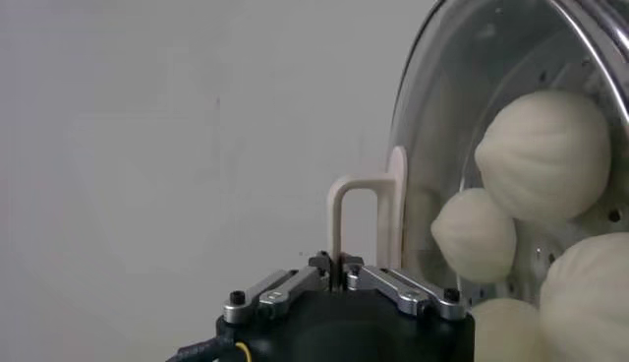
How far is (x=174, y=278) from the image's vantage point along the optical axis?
1.661ft

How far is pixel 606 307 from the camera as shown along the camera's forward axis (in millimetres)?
121

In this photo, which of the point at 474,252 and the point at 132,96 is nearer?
the point at 474,252

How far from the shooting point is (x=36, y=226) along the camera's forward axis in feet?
1.651

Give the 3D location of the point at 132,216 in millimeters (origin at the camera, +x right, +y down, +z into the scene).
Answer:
(-289, 51, 499)

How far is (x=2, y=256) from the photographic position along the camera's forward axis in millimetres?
510

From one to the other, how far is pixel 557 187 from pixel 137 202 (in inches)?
20.59

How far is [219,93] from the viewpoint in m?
0.484

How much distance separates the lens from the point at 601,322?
12.2 centimetres

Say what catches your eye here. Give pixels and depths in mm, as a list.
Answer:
- steamed baozi (543,152): 183 mm

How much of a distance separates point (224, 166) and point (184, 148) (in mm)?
67

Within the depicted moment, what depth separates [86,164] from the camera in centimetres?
49.5

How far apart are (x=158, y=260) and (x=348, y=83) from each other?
0.401m

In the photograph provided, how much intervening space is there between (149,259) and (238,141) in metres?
0.232

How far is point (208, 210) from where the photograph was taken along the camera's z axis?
1.632ft

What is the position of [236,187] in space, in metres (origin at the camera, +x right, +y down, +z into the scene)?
(-0.125, 0.005, 0.495)

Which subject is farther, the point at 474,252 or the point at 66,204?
the point at 66,204
